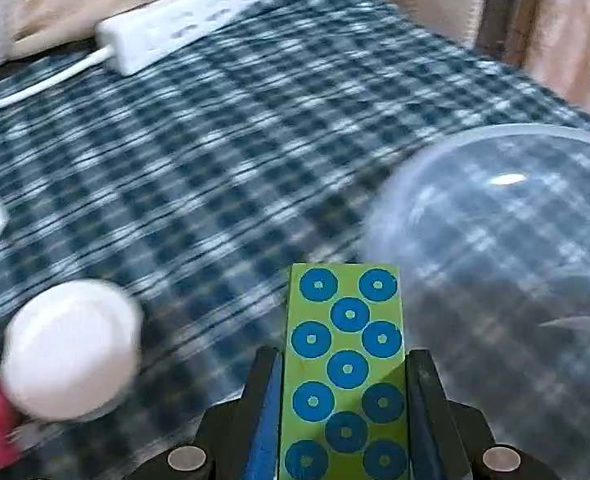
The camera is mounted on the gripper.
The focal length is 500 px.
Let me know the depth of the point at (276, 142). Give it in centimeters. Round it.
That's 31 cm.
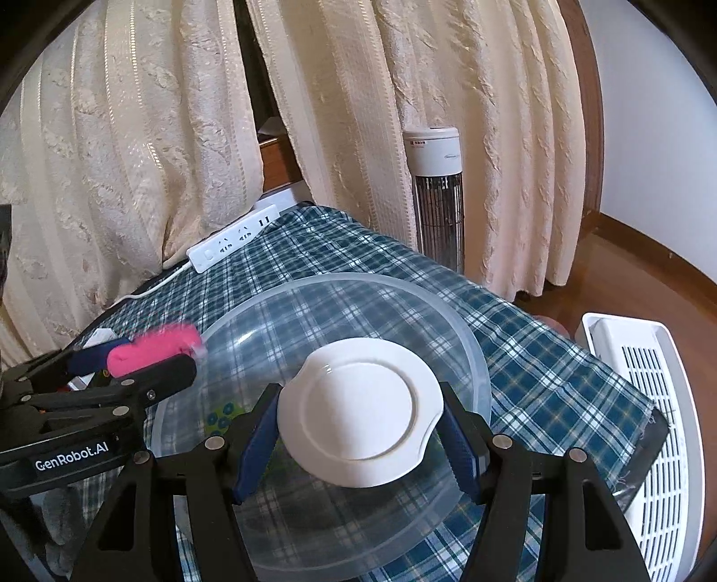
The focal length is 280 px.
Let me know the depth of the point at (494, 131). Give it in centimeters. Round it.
That's 54 cm.
